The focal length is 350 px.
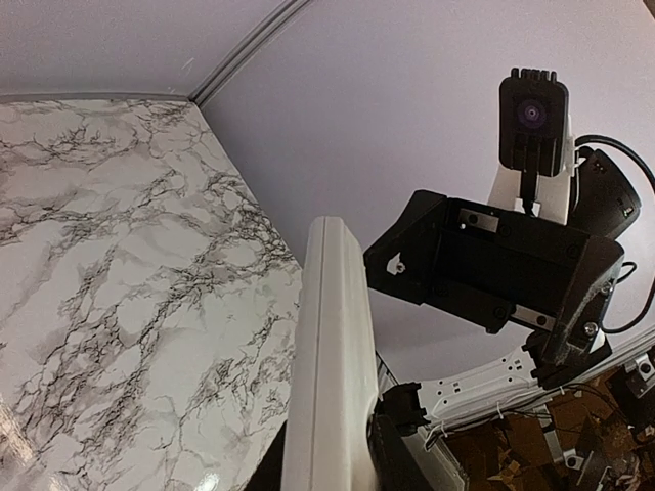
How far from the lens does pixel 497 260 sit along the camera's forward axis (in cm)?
18.2

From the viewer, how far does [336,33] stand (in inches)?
23.88

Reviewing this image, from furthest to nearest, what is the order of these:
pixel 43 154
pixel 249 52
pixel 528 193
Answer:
1. pixel 249 52
2. pixel 43 154
3. pixel 528 193

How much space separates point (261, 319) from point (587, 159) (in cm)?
50.3

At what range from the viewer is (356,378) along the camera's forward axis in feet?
0.269

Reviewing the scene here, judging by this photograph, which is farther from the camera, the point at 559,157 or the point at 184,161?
the point at 184,161

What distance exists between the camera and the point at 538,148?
5.76 inches

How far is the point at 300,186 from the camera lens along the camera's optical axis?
72.9cm

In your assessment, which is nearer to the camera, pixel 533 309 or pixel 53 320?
pixel 533 309

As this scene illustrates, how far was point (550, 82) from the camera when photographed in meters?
0.128

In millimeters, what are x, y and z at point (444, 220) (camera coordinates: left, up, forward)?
(-65, 19, 197)

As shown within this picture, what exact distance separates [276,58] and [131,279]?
54.3 cm

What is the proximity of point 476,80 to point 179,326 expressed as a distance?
646 mm

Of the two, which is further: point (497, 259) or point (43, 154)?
point (43, 154)

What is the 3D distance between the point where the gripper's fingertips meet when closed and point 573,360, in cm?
11.3

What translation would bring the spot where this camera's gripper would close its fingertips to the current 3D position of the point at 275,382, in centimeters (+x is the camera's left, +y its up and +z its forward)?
(9.2, -14.9, 41.5)

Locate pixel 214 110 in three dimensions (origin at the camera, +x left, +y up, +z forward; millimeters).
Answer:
(283, 334, 739)

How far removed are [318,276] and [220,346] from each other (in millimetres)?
406

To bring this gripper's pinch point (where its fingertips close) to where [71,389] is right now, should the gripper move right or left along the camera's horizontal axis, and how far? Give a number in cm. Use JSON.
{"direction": "left", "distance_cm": 27.0}

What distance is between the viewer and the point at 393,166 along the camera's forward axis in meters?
0.657

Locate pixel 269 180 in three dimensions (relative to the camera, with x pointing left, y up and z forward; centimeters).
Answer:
(14.3, 15.9, 74.6)

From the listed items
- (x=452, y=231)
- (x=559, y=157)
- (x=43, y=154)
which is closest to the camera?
(x=559, y=157)

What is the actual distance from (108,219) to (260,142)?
409 mm

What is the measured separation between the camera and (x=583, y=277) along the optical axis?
0.112 metres

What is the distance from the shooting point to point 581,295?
0.344 ft

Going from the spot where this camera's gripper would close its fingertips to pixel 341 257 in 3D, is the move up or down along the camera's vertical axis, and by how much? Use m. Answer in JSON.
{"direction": "up", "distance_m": 0.051}

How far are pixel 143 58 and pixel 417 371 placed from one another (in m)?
0.890
